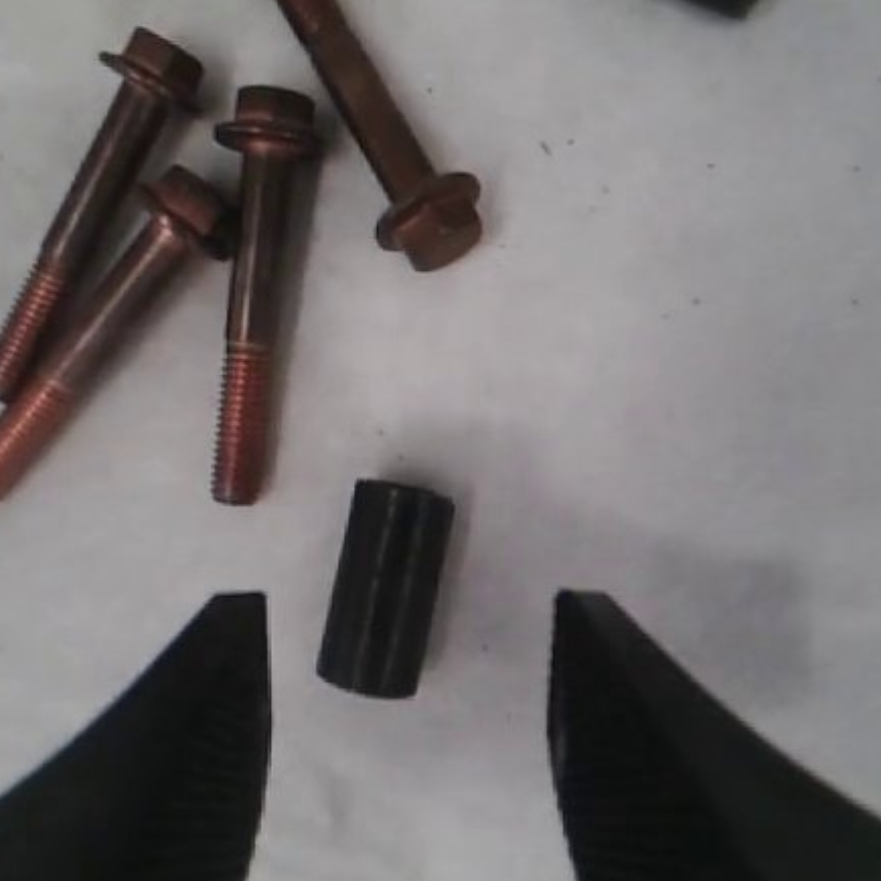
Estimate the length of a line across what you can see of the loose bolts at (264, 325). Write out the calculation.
Physical span ≈ 6.6 cm
Opposite edges: (264, 481), (266, 88)
Span in the image = √((266 − 264)² + (481 − 88)²) = 393 px
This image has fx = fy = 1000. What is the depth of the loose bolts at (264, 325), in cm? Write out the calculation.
Depth = focal length × physical span / span in the image = 1000 × 6.6 / 393 = 16.8 cm
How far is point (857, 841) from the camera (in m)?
0.069
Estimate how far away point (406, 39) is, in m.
0.174
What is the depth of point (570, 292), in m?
0.167
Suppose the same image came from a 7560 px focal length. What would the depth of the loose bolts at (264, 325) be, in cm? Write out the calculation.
Depth = focal length × physical span / span in the image = 7560 × 6.6 / 393 = 127.0 cm
